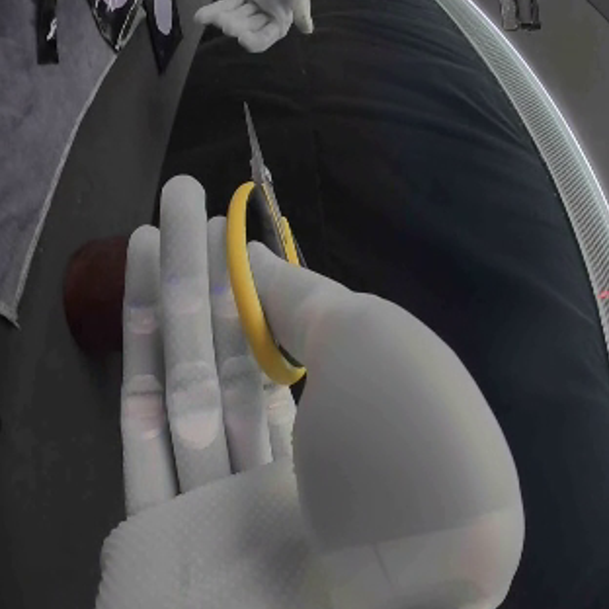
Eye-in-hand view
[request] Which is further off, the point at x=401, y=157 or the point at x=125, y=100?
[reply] point at x=401, y=157
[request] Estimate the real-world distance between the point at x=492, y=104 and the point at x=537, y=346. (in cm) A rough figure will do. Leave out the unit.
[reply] 115
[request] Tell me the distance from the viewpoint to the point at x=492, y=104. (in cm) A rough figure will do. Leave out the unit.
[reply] 111
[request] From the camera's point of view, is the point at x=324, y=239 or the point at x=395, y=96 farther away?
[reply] point at x=395, y=96
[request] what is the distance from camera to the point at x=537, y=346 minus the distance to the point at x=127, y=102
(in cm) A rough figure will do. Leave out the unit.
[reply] 48
